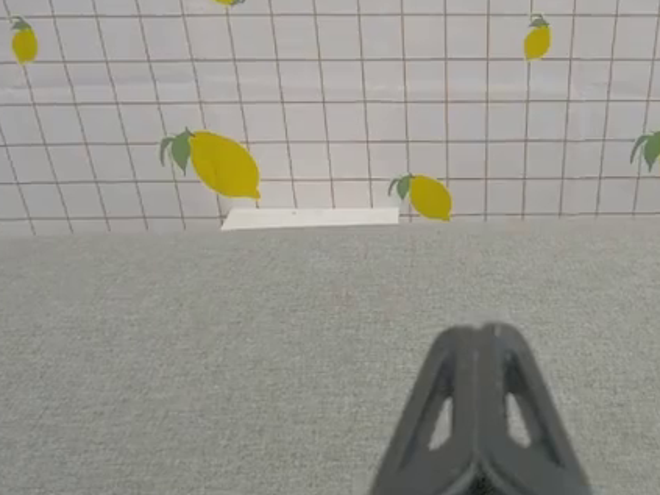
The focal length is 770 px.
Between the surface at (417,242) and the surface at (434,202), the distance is 21.8 inches.
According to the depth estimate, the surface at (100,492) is 11.7 inches from the camera.
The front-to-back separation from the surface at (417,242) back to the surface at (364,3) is 17.6 inches.
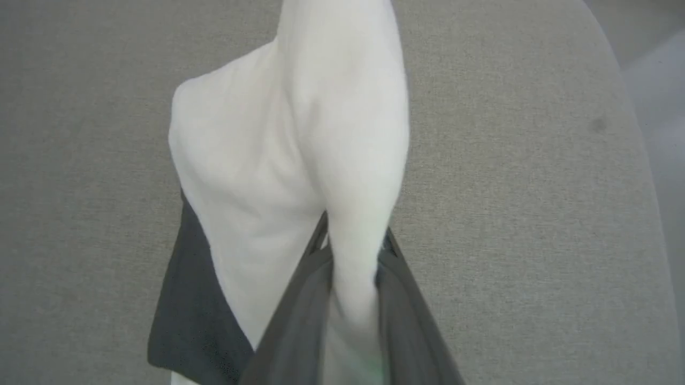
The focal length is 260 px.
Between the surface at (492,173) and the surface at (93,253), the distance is 10.8 inches.
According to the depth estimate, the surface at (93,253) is 6.5 inches from the camera.
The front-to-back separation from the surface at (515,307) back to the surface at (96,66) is 1.6 inches.
